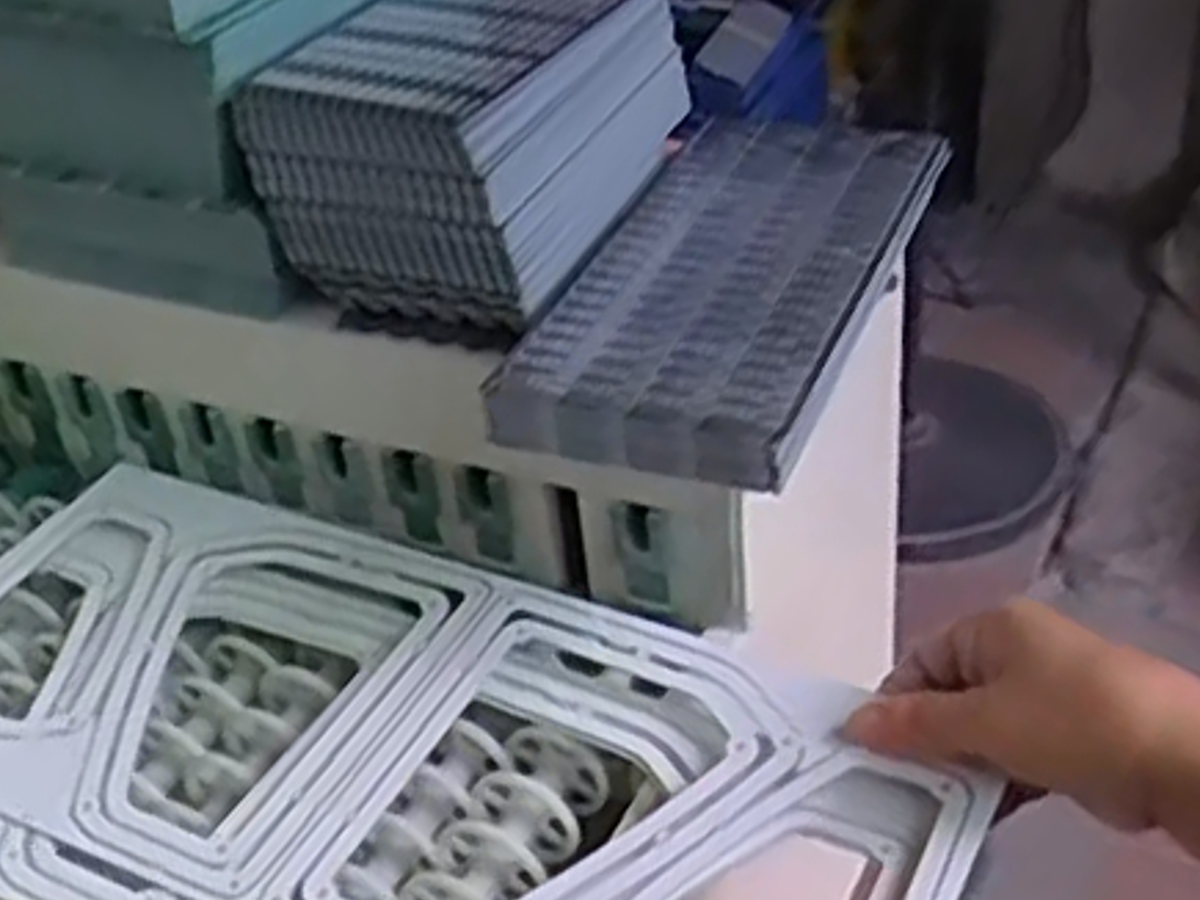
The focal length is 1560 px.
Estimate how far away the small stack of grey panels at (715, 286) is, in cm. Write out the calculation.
Endpoints: (492, 440), (943, 140)
Physical span ≈ 20.9 cm
Apparent span = √((943 - 492)² + (440 - 140)²) = 542 px
Distance = focal length × physical span / apparent span = 1560 × 20.9 / 542 = 60.2 cm
